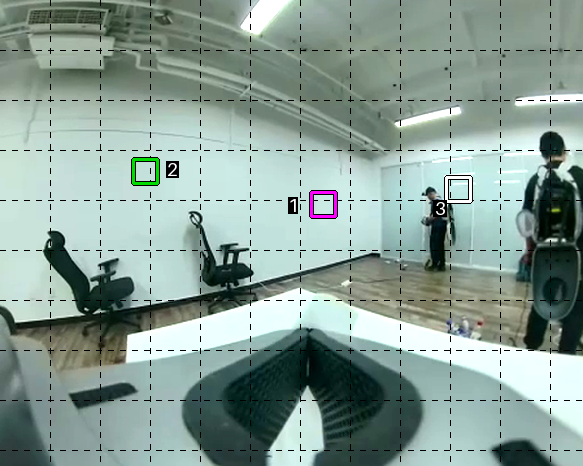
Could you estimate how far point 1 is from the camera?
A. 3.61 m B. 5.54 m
A.
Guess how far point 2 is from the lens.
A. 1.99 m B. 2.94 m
A.
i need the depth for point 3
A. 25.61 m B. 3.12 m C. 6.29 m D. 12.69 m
B.
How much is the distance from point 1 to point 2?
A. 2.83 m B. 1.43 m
A.
